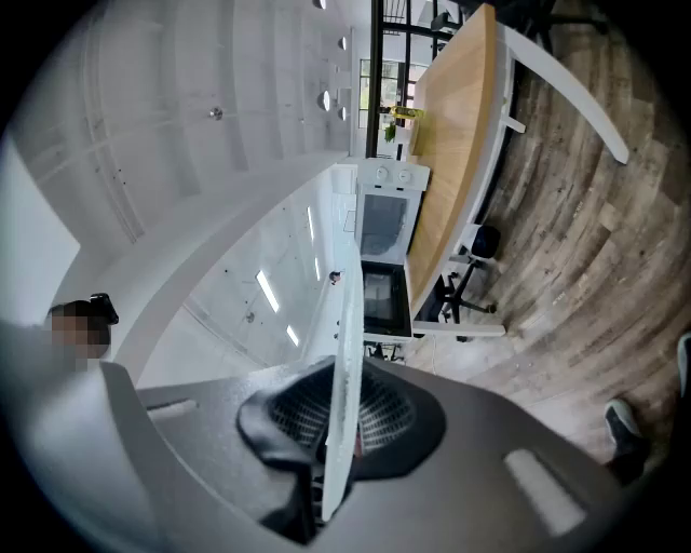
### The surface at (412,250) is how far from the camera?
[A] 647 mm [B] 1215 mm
[A]

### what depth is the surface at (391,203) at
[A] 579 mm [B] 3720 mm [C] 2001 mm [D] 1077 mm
[A]

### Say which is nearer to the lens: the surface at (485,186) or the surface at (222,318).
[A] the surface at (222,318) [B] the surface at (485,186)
[B]

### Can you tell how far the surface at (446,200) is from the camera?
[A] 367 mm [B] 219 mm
[A]

